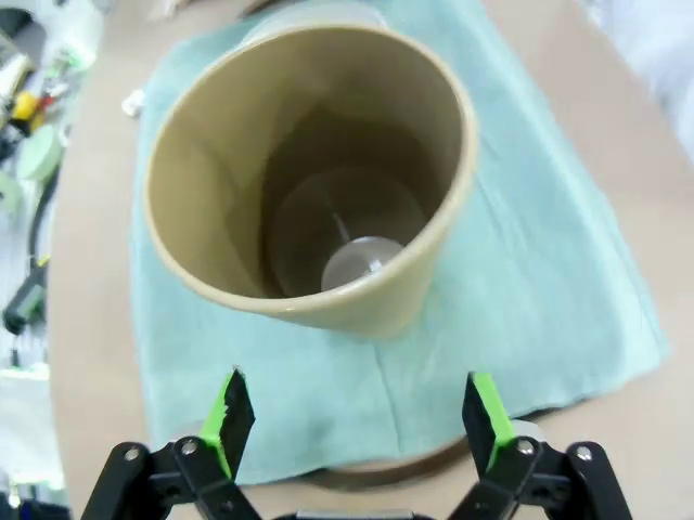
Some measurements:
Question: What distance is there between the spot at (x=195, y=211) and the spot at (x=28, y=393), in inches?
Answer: about 18.9 in

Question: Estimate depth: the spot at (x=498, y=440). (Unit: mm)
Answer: about 95 mm

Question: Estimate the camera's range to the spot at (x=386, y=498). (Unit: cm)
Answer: about 20.7 cm

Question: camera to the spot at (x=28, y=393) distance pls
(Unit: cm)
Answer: about 36.9 cm

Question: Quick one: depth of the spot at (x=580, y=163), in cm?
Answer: about 24.1 cm

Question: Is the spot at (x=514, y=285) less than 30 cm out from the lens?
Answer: yes

